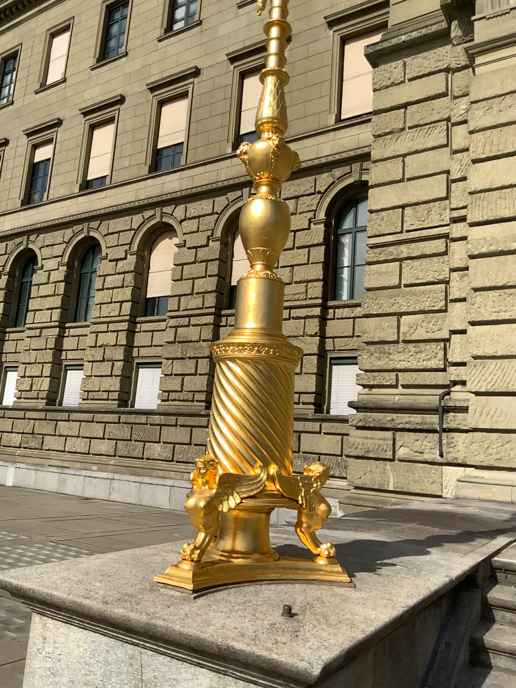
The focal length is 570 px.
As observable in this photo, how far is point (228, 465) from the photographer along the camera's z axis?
2354 millimetres

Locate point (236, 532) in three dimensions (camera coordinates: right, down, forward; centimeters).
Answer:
(-8, 80, 234)

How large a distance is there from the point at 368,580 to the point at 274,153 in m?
1.98

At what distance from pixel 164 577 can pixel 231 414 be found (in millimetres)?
681

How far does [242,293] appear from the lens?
8.66 ft

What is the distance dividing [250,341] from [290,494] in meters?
0.68

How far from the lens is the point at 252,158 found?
2.77 meters

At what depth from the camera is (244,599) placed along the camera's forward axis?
2002 mm

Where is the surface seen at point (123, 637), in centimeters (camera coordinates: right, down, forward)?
(-45, 102, 195)

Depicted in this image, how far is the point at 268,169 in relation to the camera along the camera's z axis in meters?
2.75

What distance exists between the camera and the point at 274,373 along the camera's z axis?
2.50 meters

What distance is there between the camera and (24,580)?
2207mm

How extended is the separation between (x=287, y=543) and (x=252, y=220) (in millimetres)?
1473

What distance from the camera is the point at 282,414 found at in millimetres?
2469

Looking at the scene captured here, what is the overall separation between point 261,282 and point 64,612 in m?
1.54

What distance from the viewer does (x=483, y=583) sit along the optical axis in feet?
11.0

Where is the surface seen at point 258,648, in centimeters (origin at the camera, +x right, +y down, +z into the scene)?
(0, 88, 162)

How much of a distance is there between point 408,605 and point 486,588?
1.51 meters
